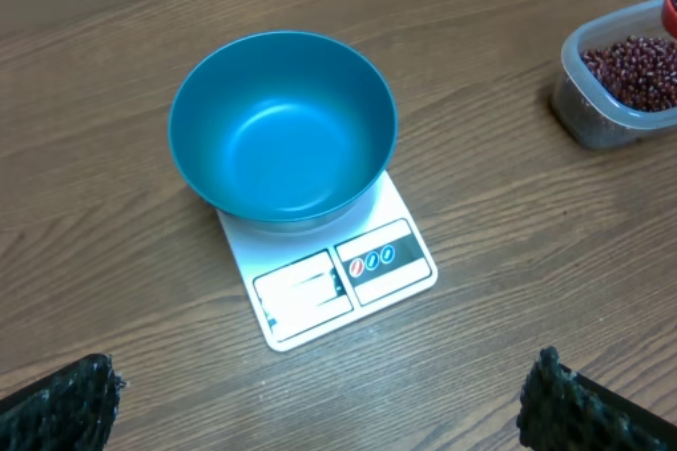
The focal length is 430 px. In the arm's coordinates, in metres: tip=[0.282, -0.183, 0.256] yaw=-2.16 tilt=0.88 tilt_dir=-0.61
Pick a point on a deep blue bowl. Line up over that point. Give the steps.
Deep blue bowl: pixel (282, 115)
Going straight down, the gripper lands at: (317, 409)
Error right in the image: about -0.035 m
Error up in the image: about 0.243 m
Image right, in the arm's axes = (cos(yaw), sin(yaw)) = (cos(-2.16), sin(-2.16)) = (-0.556, -0.831)
Image up, in the arm's axes = (-sin(yaw), cos(yaw)) = (0.831, -0.556)
Move = error right * image right + error up * image up = -0.035 * (-0.556, -0.831) + 0.243 * (0.831, -0.556) = (0.221, -0.106) m
New position = tip + move = (0.282, -0.183) + (0.221, -0.106) = (0.503, -0.289) m
Distance to move = sqrt(0.221^2 + (-0.106)^2) = 0.245 m
Lined up before the move (within 0.02 m)? 0.245 >= 0.02, so no
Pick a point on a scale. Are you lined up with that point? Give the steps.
Scale: pixel (327, 273)
Going straight down, the gripper lands at: (317, 409)
Error right in the image: about 0.007 m
Error up in the image: about 0.105 m
Image right, in the arm's axes = (cos(yaw), sin(yaw)) = (cos(-2.16), sin(-2.16)) = (-0.556, -0.831)
Image up, in the arm's axes = (-sin(yaw), cos(yaw)) = (0.831, -0.556)
Move = error right * image right + error up * image up = 0.007 * (-0.556, -0.831) + 0.105 * (0.831, -0.556) = (0.083, -0.064) m
New position = tip + move = (0.282, -0.183) + (0.083, -0.064) = (0.365, -0.247) m
Distance to move = sqrt(0.083^2 + (-0.064)^2) = 0.105 m
Lined up (within 0.02 m)? 0.105 >= 0.02, so no
